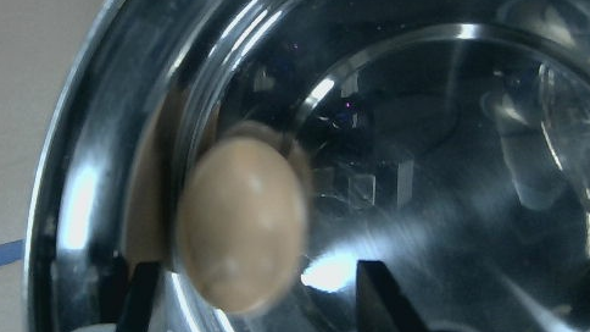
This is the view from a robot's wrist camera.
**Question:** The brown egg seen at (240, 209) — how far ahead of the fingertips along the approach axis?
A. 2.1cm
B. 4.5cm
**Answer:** A.

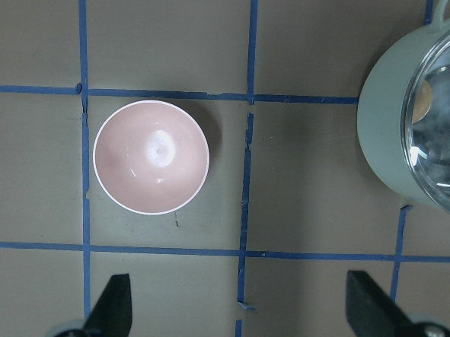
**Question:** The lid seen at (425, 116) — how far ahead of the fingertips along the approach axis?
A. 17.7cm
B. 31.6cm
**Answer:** B.

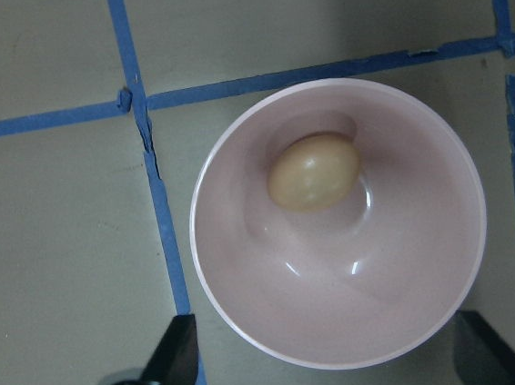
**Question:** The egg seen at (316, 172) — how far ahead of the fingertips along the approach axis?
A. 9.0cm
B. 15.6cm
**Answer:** A.

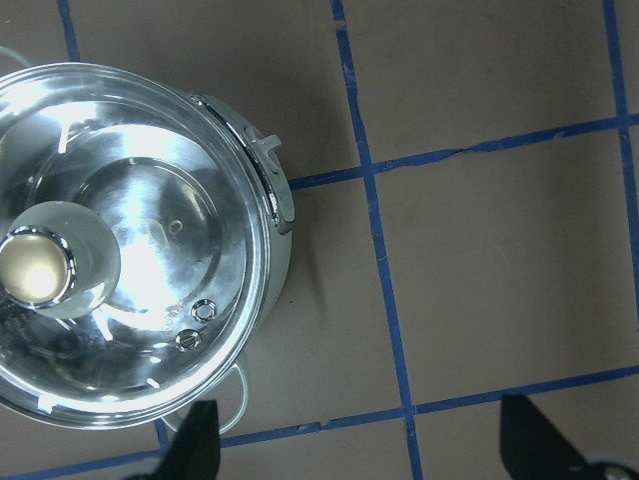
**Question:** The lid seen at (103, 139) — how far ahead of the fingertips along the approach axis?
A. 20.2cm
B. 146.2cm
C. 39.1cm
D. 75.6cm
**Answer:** A.

